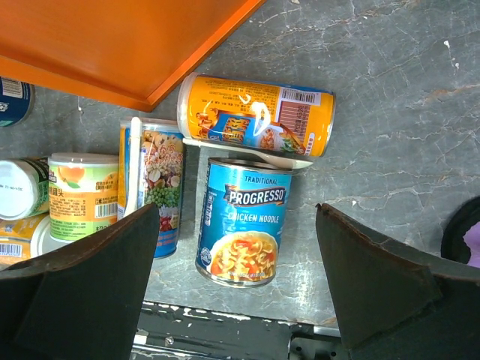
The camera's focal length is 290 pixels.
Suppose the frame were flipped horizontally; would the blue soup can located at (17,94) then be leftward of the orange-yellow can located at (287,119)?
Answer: no
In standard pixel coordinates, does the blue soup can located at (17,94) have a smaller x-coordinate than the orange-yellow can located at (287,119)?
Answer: yes
